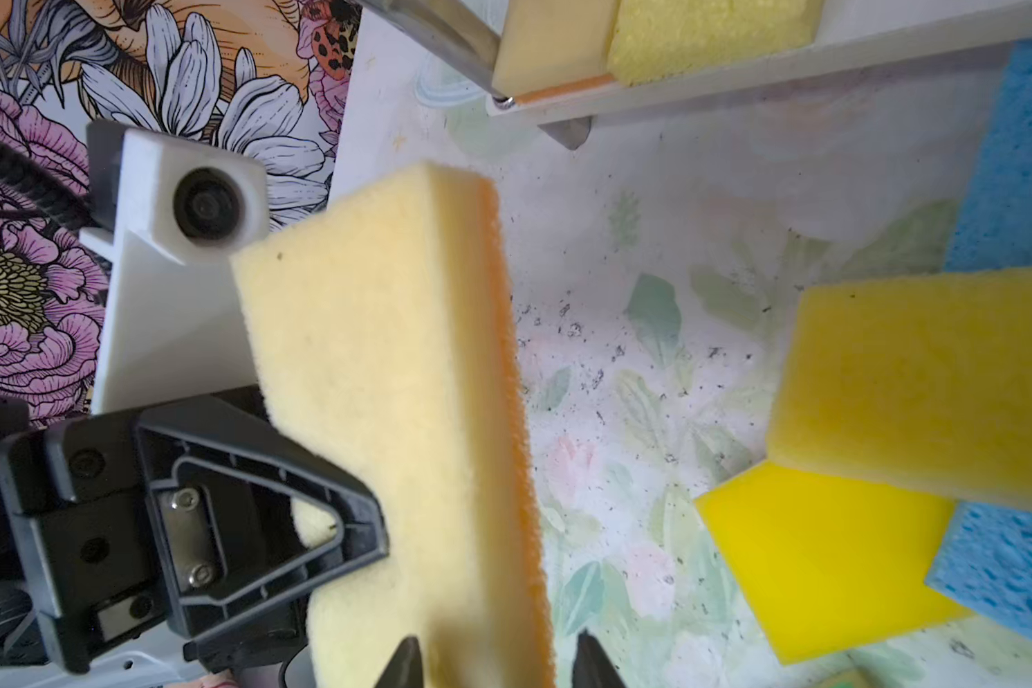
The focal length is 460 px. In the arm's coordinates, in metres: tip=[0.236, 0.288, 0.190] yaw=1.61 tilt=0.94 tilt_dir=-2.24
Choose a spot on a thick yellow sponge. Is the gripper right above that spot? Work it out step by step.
Thick yellow sponge: at (972, 385)
Going straight down, the gripper lands at: (499, 654)
Gap right in the picture ≈ 0.069 m
Gap up in the picture ≈ 0.057 m
Picture right, in the arm's axes = (cos(yaw), sin(yaw)) = (cos(1.61), sin(1.61)) = (-0.039, 0.999)
Picture up, in the arm's axes = (-sin(yaw), cos(yaw)) = (-0.999, -0.039)
Move = gap right × picture right + gap up × picture up = 0.069 × (-0.039, 0.999) + 0.057 × (-0.999, -0.039) = (-0.060, 0.067) m
New position = tip + move = (0.236, 0.288) + (-0.060, 0.067) = (0.176, 0.355) m
Length of the move = √((-0.060)² + 0.067²) = 0.090 m
Lined up (within 0.02 m)? 0.090 ≥ 0.02, so no
